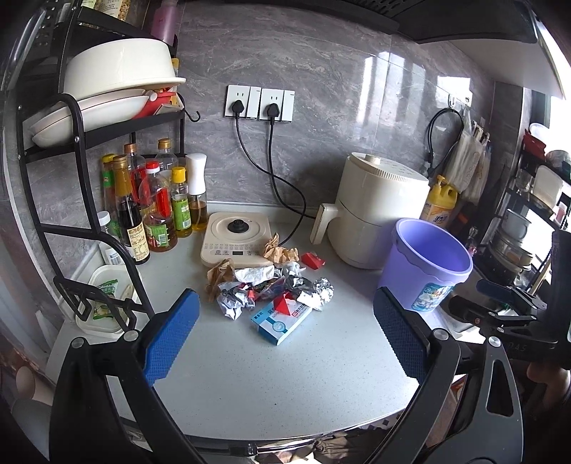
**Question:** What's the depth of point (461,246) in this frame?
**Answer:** Maybe 375 mm.

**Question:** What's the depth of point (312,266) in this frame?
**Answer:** Maybe 512 mm.

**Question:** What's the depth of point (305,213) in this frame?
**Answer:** Maybe 684 mm.

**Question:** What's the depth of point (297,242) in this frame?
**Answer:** Maybe 602 mm.

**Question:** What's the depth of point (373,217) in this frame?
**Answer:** Maybe 452 mm.

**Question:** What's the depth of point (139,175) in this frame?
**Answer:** Maybe 434 mm.

